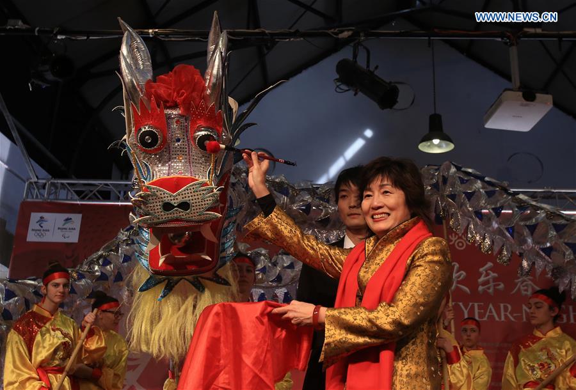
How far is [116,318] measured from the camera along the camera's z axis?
189 inches

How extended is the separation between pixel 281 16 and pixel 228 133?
545 centimetres

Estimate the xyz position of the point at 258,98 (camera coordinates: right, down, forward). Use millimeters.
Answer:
(-115, -373, 2633)

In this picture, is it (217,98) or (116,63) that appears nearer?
(217,98)

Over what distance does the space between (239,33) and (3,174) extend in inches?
98.7

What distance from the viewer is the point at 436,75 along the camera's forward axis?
8.70 m

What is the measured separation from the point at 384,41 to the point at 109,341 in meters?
5.57

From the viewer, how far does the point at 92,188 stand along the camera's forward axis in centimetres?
596

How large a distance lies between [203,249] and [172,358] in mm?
439

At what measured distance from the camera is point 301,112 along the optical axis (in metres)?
8.52

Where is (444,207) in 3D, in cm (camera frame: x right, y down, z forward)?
(71, 6, 308)

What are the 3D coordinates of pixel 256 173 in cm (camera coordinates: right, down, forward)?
(-11, -7, 230)

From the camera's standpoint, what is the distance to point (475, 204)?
304cm

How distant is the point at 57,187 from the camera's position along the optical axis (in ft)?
19.1

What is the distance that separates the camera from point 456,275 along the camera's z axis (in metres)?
5.45

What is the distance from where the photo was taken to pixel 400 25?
8953mm

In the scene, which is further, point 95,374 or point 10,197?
point 10,197

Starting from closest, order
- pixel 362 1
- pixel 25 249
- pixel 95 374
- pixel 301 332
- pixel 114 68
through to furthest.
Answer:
1. pixel 301 332
2. pixel 95 374
3. pixel 25 249
4. pixel 114 68
5. pixel 362 1

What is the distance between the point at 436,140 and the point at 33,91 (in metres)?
3.99

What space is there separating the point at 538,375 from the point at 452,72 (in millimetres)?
4997

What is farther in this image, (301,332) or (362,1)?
(362,1)

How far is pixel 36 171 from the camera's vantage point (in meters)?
6.23

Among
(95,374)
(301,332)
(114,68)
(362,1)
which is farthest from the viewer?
(362,1)
